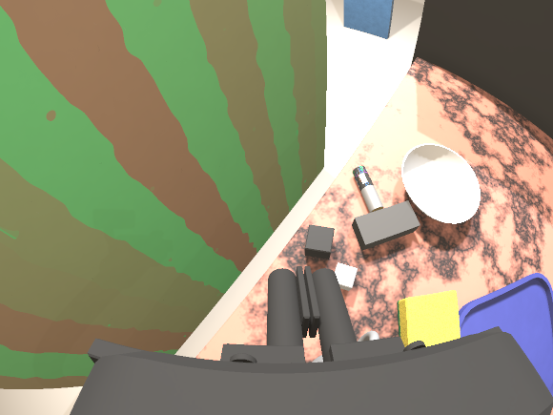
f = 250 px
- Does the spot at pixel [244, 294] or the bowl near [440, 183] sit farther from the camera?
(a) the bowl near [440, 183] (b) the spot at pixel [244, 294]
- (b)
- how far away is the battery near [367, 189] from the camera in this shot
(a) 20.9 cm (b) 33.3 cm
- (b)
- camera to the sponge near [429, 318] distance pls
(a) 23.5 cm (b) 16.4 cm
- (a)
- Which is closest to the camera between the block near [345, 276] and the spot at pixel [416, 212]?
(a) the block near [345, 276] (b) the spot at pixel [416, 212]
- (a)
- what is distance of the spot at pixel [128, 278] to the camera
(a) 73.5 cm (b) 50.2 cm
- (b)
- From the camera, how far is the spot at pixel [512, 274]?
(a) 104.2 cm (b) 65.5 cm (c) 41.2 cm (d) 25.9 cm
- (d)
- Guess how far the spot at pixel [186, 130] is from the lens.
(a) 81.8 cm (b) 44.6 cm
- (b)
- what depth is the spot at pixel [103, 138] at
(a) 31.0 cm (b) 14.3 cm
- (a)
